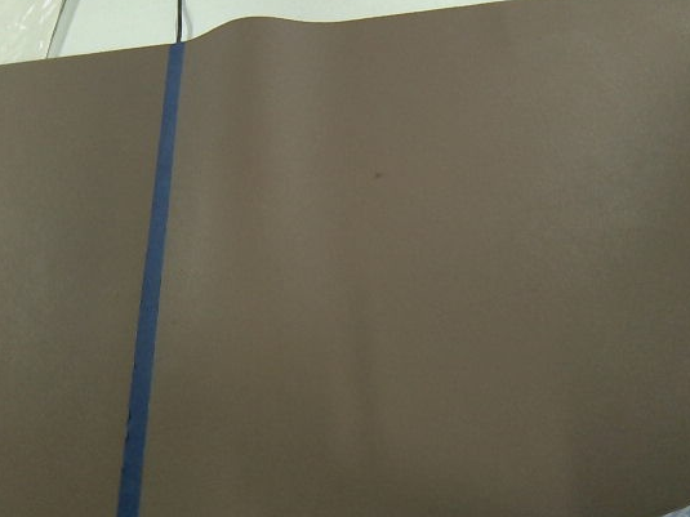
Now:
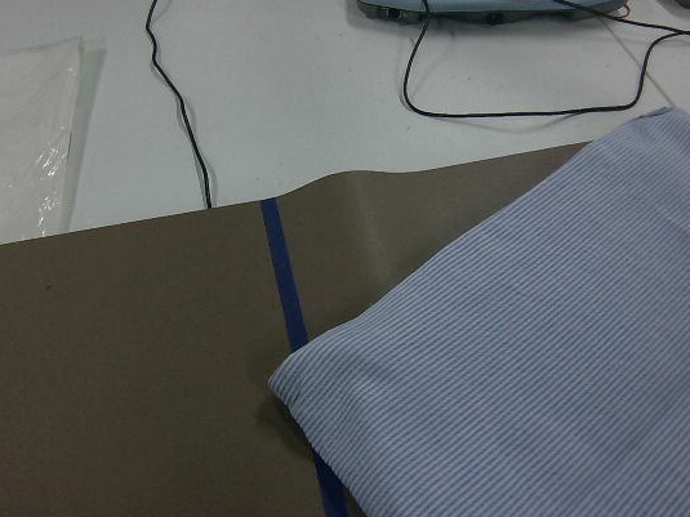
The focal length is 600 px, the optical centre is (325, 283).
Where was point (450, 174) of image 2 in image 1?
[363, 27]
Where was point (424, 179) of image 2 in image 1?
[334, 31]
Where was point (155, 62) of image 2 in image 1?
out of view
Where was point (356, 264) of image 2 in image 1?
[237, 112]
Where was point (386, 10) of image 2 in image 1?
out of view
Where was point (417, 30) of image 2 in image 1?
out of view
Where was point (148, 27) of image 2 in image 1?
out of view
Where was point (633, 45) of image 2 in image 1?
out of view
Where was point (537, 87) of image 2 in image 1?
out of view
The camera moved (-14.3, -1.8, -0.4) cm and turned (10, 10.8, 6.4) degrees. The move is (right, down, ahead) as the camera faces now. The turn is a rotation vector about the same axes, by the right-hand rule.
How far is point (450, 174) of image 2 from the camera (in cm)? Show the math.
In image 1: (363, 27)
Lens distortion: small
Without the rotation = (363, 27) rotated by (-10, -10.8, -6.4) degrees = (229, 145)
Shift in x = 229 - 450 = -221 px
Pixels from centre = 229 - 325 = -96 px
Depth = (focal length * move right - pixels from centre * move ahead) / shift = (600 * (-14.3) - (-96) * (-0.4)) / (-221) = (-8580 - 38.4) / (-221) = -8618.4 / (-221) = 39.0 cm
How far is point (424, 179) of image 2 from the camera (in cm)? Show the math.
In image 1: (334, 31)
Lens distortion: small
Without the rotation = (334, 31) rotated by (-10, -10.8, -6.4) degrees = (201, 150)
Shift in x = 201 - 424 = -223 px
Pixels from centre = 201 - 325 = -124 px
Depth = (focal length * move right - pixels from centre * move ahead) / shift = (600 * (-14.3) - (-124) * (-0.4)) / (-223) = (-8580 - 49.6) / (-223) = -8629.6 / (-223) = 38.7 cm
